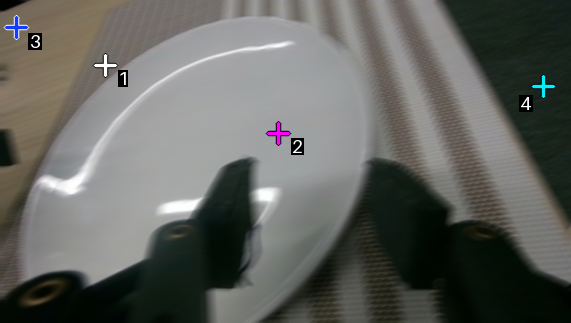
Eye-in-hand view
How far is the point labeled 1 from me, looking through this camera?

around 268 mm

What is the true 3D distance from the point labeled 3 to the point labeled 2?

around 459 mm

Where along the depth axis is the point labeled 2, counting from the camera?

around 162 mm

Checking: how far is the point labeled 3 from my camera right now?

around 395 mm

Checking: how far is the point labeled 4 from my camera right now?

around 791 mm

